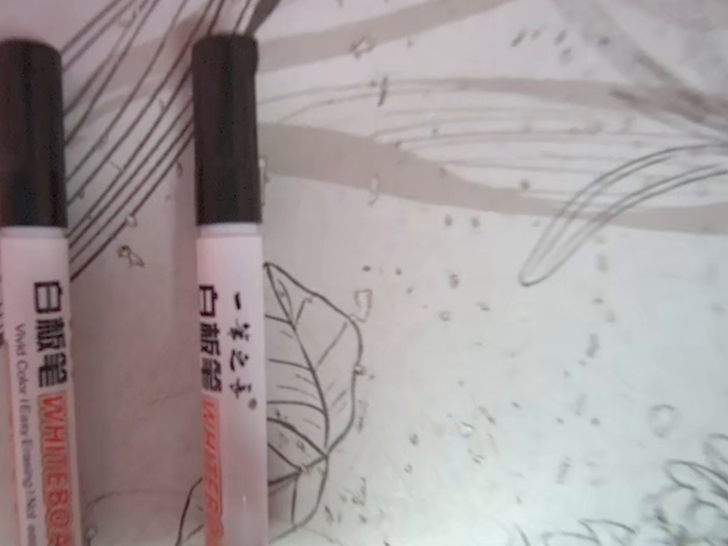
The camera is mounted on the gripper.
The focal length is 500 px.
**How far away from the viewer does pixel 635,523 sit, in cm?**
13.0 cm

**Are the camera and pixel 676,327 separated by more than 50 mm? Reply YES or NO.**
YES

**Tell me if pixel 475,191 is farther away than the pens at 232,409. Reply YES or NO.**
YES

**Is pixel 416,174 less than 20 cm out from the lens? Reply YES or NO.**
YES

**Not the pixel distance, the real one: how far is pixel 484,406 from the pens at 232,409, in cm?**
5.7 cm

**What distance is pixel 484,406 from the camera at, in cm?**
12.1 cm

